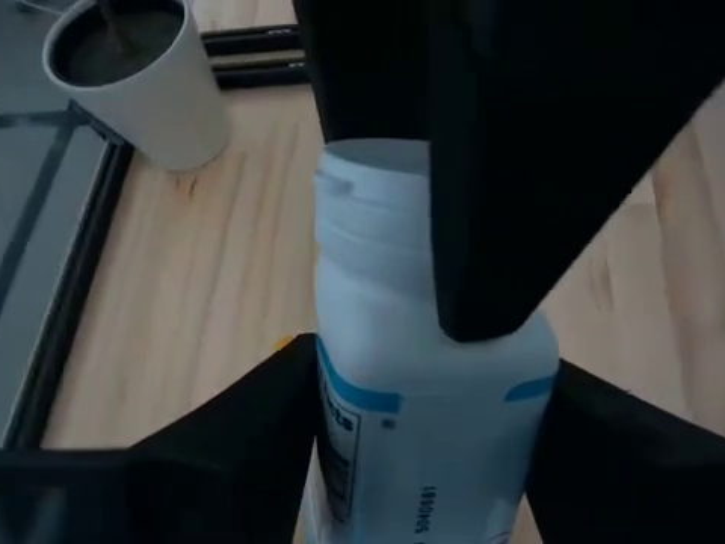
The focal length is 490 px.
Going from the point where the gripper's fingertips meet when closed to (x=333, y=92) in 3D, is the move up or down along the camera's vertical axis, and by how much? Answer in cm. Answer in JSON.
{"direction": "up", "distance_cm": 5.4}

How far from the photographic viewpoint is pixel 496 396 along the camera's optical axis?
0.073 m

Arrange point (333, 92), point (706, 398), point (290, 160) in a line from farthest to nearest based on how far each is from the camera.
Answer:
point (290, 160), point (706, 398), point (333, 92)

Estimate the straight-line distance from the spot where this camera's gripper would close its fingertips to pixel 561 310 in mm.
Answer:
328

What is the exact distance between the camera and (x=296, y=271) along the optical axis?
455 mm

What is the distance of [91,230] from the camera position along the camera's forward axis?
498 millimetres

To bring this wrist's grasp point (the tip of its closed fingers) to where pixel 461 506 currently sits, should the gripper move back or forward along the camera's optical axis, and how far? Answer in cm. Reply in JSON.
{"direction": "back", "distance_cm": 2.6}

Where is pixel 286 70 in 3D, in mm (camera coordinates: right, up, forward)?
(-85, 226, 550)

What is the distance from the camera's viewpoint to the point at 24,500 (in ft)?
0.110

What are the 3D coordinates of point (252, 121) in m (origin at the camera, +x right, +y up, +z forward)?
(-0.121, 0.166, 0.544)

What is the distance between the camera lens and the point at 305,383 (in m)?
0.086

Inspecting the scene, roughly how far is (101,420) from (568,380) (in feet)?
1.452

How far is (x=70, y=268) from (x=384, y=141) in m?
0.485

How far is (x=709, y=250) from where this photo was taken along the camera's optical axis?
1.318ft

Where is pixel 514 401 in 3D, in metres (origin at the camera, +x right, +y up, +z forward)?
(0.023, -0.020, 0.075)

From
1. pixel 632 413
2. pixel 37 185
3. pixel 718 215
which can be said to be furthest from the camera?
pixel 37 185

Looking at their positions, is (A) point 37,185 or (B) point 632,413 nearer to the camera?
(B) point 632,413

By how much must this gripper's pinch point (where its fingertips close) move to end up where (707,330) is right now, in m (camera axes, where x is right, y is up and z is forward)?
(0.259, -0.025, 0.266)

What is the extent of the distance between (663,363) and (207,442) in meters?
0.402

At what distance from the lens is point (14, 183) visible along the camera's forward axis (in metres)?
1.777

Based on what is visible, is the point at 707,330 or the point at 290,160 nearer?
the point at 707,330

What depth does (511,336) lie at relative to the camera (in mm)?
73

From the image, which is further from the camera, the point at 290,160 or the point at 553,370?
the point at 290,160

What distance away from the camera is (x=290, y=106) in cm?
54.3

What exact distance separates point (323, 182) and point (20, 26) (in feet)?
9.234

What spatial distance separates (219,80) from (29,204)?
151.4 cm

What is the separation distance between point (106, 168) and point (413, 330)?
55.3cm
